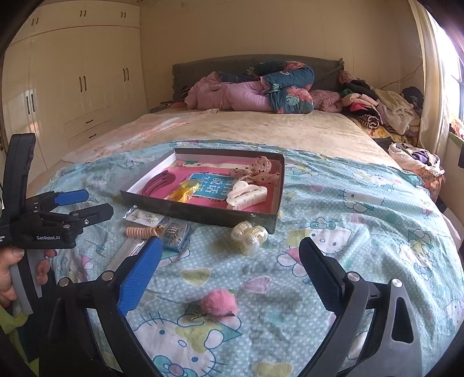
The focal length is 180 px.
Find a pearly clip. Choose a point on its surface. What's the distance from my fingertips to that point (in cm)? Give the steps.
Where the fingertips would meet: at (231, 239), depth ~ 12.9 cm
Pearly clip: at (244, 195), depth ~ 29.3 cm
Forward = object depth - fingertip depth = 29.3 - 12.9 = 16.4 cm
Right of the fingertips ~ 2.2 cm
Down from the fingertips ~ -2.8 cm
Total distance = sqrt(forward**2 + right**2 + down**2) = sqrt(16.4**2 + 2.2**2 + (-2.8)**2) = 16.8 cm
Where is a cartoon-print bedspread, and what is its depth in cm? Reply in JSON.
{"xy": [371, 217], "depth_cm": 24.1}
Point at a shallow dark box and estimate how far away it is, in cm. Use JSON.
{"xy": [186, 211], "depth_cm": 27.5}
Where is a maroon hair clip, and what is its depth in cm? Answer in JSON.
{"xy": [165, 178], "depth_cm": 37.5}
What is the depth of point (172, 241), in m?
0.229
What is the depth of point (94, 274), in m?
0.187
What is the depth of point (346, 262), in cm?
18.2
